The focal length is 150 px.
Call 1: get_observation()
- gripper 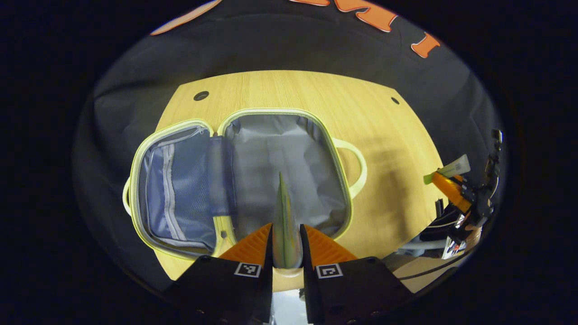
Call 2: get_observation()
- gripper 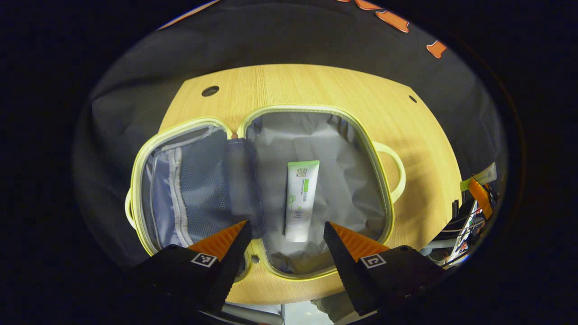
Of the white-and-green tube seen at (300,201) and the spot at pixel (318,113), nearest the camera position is the white-and-green tube seen at (300,201).
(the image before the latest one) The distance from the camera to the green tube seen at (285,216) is 12 cm.
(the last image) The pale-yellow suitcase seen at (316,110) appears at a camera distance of 26 cm.
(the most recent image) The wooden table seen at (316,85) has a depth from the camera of 39 cm.
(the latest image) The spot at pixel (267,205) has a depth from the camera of 24 cm.
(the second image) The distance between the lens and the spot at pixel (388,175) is 30 cm.
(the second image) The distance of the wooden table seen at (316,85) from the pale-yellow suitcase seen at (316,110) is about 21 cm.
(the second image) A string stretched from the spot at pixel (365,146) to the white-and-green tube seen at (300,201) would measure 16 cm.
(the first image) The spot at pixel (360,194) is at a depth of 32 cm.
